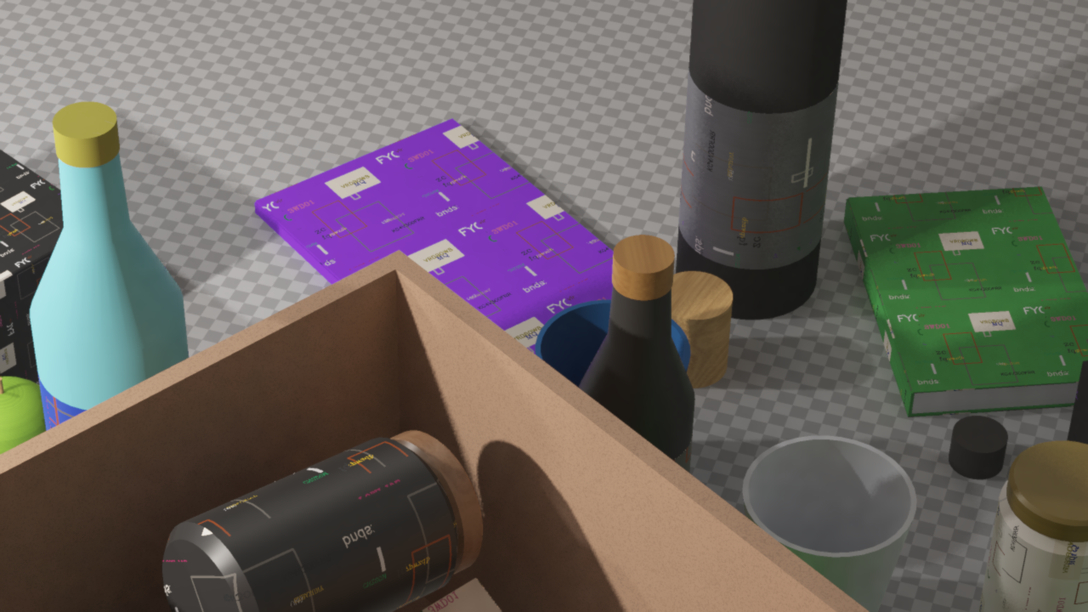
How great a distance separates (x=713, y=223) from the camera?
1537mm

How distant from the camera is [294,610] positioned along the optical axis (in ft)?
3.746

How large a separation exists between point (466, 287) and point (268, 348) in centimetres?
36.5

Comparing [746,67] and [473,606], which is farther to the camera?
[746,67]

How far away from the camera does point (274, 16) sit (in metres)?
1.820

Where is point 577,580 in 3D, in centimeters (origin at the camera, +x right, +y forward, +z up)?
(1.6, 125.1, -13.3)

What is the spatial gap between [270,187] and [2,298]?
0.256 m

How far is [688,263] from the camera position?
61.99 inches

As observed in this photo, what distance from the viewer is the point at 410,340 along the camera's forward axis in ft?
4.197

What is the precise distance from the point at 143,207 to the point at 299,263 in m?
0.118

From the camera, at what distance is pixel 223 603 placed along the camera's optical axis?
1.140 meters

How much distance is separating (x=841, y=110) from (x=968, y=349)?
27.3 cm

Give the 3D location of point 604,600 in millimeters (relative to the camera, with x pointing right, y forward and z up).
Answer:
(29, 1239, -142)

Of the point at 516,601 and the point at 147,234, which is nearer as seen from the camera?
the point at 516,601

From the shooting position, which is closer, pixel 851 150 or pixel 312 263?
pixel 312 263

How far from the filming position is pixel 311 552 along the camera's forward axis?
3.771 ft

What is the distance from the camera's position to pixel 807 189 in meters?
1.522
